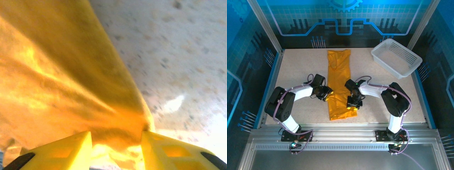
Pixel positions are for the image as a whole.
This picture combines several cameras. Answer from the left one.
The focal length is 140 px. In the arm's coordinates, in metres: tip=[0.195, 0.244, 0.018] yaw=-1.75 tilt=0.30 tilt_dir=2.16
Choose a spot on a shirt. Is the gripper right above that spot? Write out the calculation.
Shirt: at (53, 71)
Where the gripper would land: (117, 130)
Offset right in the picture ≈ -0.039 m
Offset up in the picture ≈ 0.043 m
Picture right, in the arm's axes = (cos(yaw), sin(yaw)) = (cos(-1.75), sin(-1.75)) = (-0.178, -0.984)
Picture up, in the arm's axes = (-sin(yaw), cos(yaw)) = (0.984, -0.178)
Move = offset right × picture right + offset up × picture up = -0.039 × (-0.178, -0.984) + 0.043 × (0.984, -0.178) = (0.049, 0.031) m
New position = tip + move = (0.195, 0.244) + (0.049, 0.031) = (0.244, 0.275) m
Distance to move = √(0.049² + 0.031²) = 0.058 m
Lined up (within 0.02 m)? 0.058 ≥ 0.02, so no
